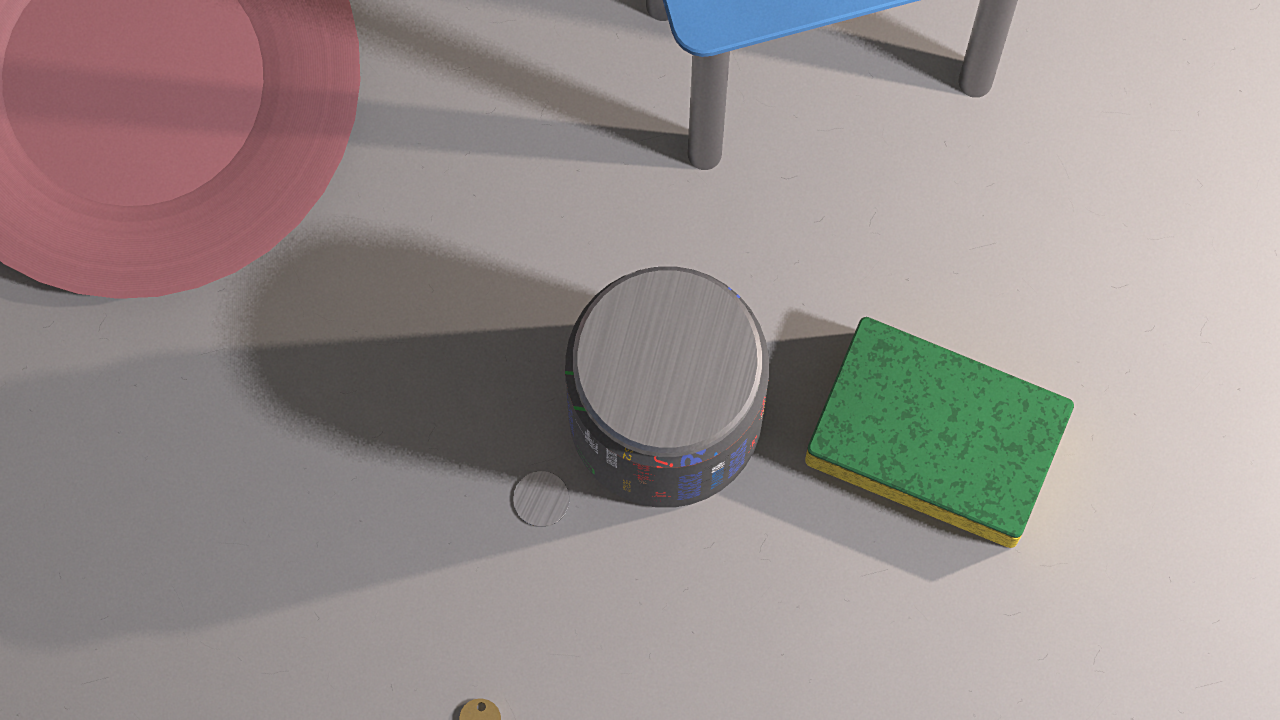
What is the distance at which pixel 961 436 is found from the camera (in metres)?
2.353

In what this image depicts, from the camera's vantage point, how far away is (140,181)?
2.408m

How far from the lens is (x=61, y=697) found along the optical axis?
2.374 metres

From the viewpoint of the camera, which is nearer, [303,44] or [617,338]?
[617,338]

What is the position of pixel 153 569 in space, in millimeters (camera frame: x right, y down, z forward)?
(-213, 92, 2383)

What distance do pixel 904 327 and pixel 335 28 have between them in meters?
0.285

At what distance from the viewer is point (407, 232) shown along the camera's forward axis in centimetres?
240.8

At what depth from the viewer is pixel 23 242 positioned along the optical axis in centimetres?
239.4

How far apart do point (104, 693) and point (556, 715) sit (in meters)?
0.198

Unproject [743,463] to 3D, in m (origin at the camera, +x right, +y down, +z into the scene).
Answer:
(0.045, 0.045, 2.365)

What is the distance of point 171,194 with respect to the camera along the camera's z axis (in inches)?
94.76

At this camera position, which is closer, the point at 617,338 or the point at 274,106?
the point at 617,338

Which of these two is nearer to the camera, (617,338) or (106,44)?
(617,338)

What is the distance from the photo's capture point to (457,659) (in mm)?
2377

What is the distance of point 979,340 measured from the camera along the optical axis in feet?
7.876

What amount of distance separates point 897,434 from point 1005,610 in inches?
3.76

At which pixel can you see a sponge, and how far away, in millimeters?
[938,432], 2354 millimeters

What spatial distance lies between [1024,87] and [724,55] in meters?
0.263
